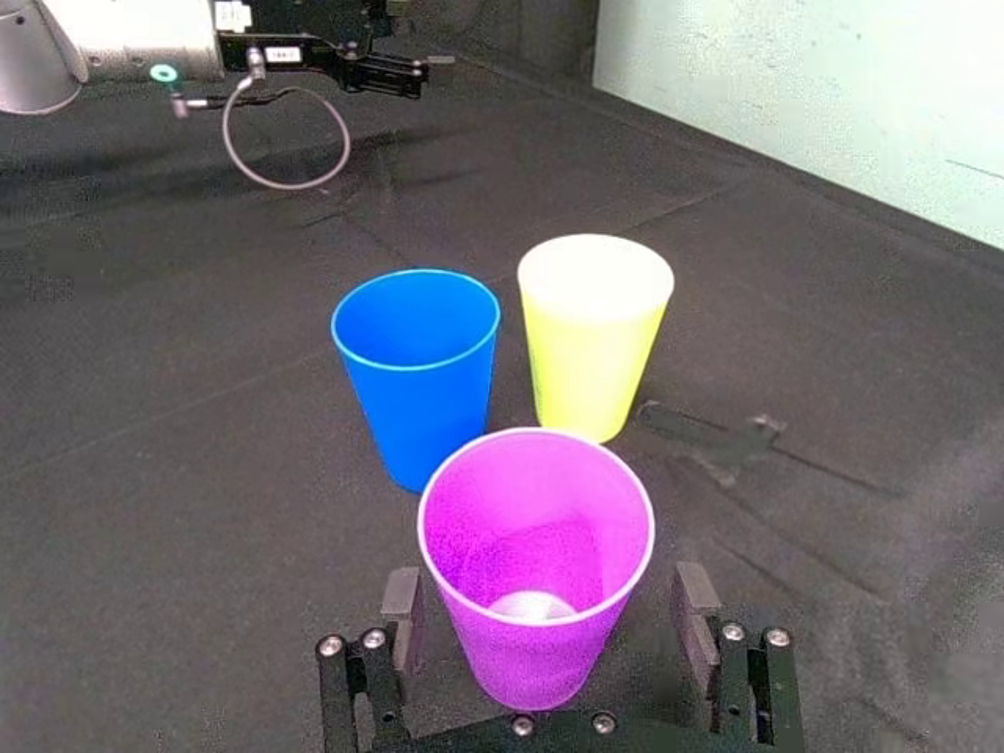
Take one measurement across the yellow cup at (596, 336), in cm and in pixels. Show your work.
True size ≈ 5.4 cm
Edge pixels: (524, 312), (648, 354)
Size in the image = √((648 - 524)² + (354 - 312)²) = 131 px
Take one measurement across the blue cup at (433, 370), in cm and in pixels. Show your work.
True size ≈ 5.5 cm
Edge pixels: (360, 400), (495, 345)
Size in the image = √((495 - 360)² + (400 - 345)²) = 146 px
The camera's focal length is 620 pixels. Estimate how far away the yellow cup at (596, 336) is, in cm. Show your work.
Depth = focal length · true size / size in the image = 620 · 5.4 / 131 = 25.6 cm
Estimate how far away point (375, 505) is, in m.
0.27
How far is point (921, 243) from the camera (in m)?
0.43
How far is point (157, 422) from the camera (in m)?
0.31
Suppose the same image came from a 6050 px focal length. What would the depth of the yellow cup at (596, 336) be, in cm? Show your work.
Depth = focal length · true size / size in the image = 6050 · 5.4 / 131 = 249.4 cm
